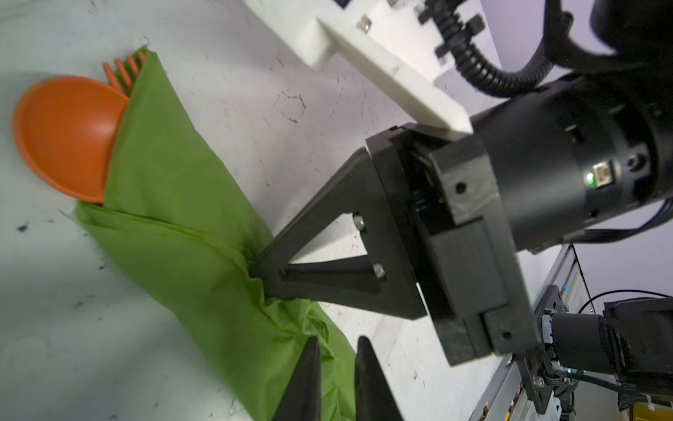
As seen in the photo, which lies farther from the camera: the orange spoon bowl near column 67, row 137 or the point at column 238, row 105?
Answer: The point at column 238, row 105.
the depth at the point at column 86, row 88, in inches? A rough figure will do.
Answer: 4 in.
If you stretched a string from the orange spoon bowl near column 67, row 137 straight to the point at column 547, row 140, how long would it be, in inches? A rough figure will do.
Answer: 7 in.
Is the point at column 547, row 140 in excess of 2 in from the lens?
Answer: Yep.
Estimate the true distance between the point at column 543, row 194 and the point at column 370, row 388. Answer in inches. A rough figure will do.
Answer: 3 in.
